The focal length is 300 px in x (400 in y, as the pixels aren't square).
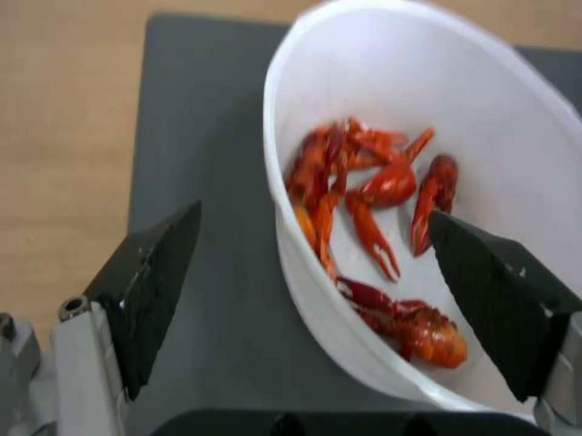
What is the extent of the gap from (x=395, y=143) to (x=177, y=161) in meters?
0.193

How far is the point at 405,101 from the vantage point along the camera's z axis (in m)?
0.258

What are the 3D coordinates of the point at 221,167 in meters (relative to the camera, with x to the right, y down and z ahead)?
(-0.060, -0.033, 0.255)

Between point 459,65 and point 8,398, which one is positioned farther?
point 459,65

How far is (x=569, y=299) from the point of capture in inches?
2.87

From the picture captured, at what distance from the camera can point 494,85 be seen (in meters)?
0.232

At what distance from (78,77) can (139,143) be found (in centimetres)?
8.6

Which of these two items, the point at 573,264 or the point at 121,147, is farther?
the point at 121,147

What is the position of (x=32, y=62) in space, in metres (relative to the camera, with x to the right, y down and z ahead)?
(-0.235, -0.106, 0.263)

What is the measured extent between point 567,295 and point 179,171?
240mm

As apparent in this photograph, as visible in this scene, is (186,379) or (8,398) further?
(186,379)

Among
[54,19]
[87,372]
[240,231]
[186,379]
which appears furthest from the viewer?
[54,19]

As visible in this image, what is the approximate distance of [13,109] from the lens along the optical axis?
240 millimetres

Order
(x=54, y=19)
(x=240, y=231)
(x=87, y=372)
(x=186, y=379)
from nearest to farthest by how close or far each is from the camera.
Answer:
(x=87, y=372)
(x=186, y=379)
(x=240, y=231)
(x=54, y=19)

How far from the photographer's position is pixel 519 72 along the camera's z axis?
223 millimetres

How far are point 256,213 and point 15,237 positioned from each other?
0.169 meters

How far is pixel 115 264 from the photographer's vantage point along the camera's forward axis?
86mm

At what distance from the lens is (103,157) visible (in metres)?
0.239

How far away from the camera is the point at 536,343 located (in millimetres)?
74

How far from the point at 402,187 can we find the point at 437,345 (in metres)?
0.097

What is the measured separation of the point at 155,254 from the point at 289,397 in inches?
5.41

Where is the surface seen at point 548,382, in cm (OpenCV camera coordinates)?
(6.5, 3.1, 7.3)

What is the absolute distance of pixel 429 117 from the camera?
25.8 cm
